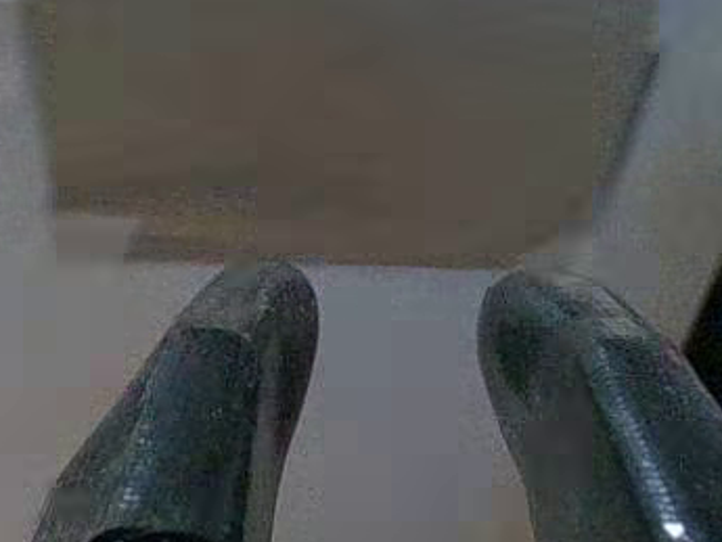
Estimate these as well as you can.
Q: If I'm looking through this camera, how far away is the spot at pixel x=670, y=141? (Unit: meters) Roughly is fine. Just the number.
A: 0.51
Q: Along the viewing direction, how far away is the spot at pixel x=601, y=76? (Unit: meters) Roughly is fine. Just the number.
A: 0.47
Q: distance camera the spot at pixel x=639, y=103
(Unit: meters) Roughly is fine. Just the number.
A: 0.49
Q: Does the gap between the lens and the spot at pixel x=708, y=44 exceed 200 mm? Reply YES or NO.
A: YES
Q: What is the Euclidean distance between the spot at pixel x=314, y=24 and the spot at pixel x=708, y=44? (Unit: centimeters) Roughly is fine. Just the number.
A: 23
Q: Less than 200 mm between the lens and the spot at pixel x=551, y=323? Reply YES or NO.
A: YES
